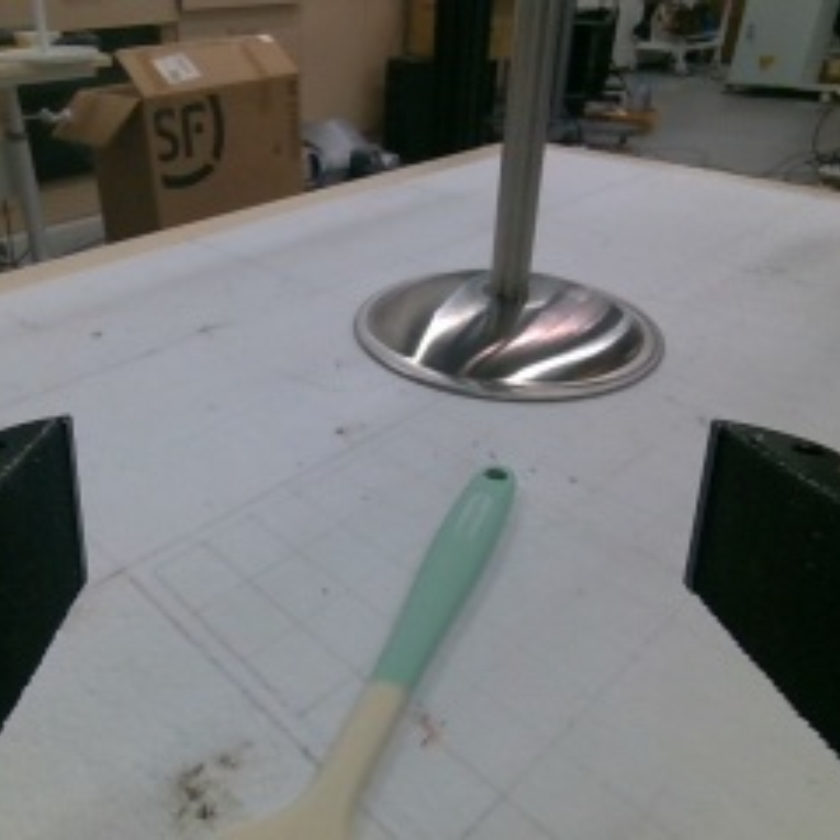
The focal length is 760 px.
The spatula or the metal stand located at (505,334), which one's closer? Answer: the spatula
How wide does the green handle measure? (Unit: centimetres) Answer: approximately 1.7 centimeters
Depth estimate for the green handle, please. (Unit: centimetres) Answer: approximately 23.7 centimeters
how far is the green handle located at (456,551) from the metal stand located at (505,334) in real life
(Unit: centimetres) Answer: approximately 15.3 centimeters
